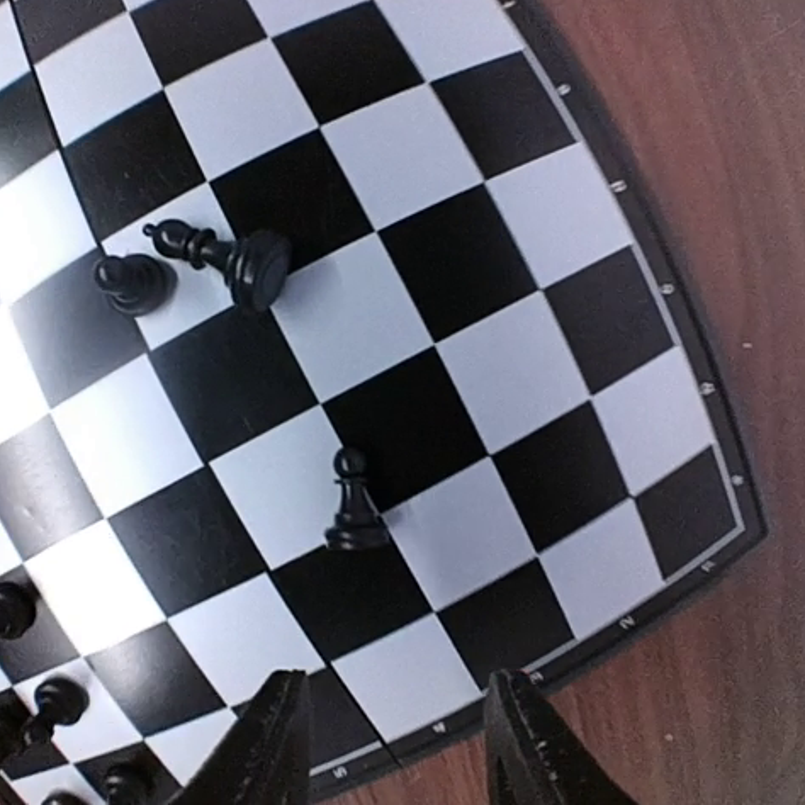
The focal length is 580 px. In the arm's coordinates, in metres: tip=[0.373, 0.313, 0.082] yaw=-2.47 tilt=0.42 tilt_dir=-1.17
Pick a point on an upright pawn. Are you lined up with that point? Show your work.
Upright pawn: pixel (357, 510)
Spot straight below the gripper: (373, 600)
Error right in the picture ≈ -0.004 m
Error up in the picture ≈ 0.026 m
Picture right, in the arm's axes = (cos(yaw), sin(yaw)) = (cos(-2.47), sin(-2.47)) = (-0.783, -0.622)
Picture up, in the arm's axes = (-sin(yaw), cos(yaw)) = (0.622, -0.783)
Move = error right × picture right + error up × picture up = -0.004 × (-0.783, -0.622) + 0.026 × (0.622, -0.783) = (0.019, -0.018) m
Target = tip + move = (0.373, 0.313) + (0.019, -0.018) = (0.392, 0.295) m
Distance to move = √(0.019² + (-0.018)²) = 0.026 m
Lined up (within 0.02 m)? 0.026 ≥ 0.02, so no
